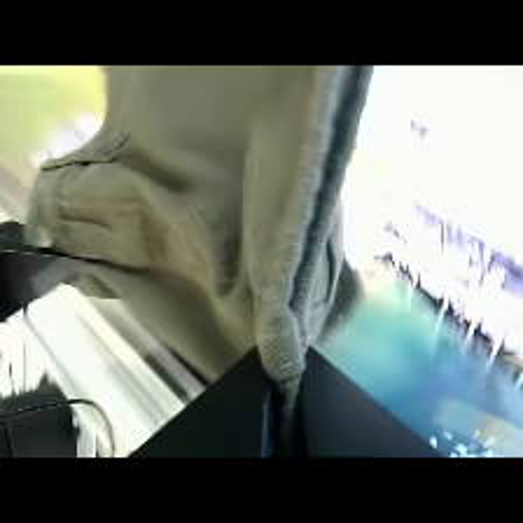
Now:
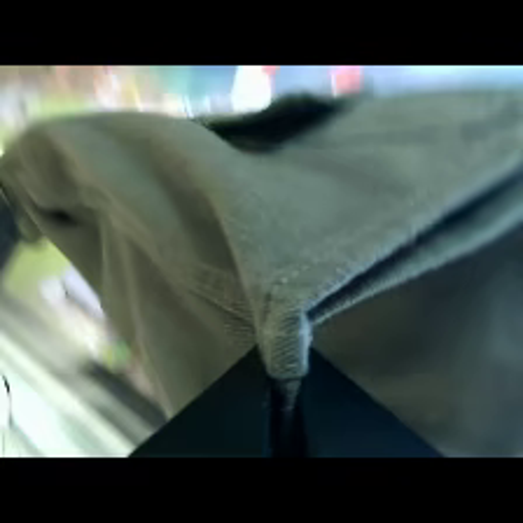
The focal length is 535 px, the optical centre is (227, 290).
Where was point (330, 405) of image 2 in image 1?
on the gripper
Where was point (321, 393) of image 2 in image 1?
on the gripper
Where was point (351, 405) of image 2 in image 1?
on the gripper
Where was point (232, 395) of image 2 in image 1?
on the gripper
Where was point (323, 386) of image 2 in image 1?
on the gripper
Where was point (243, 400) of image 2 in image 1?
on the gripper
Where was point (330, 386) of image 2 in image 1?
on the gripper
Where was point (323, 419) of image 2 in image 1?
on the gripper
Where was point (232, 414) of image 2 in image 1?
on the gripper
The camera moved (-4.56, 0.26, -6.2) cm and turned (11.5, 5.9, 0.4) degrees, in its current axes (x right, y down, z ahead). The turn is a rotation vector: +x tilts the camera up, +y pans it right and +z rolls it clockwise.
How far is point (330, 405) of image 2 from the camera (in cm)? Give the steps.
Match in image 1: it moves with the camera, so can't triangulate
Estimated depth: about 11.8 cm
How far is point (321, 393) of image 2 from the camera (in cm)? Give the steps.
Match in image 1: it moves with the camera, so can't triangulate
Estimated depth: about 12.5 cm
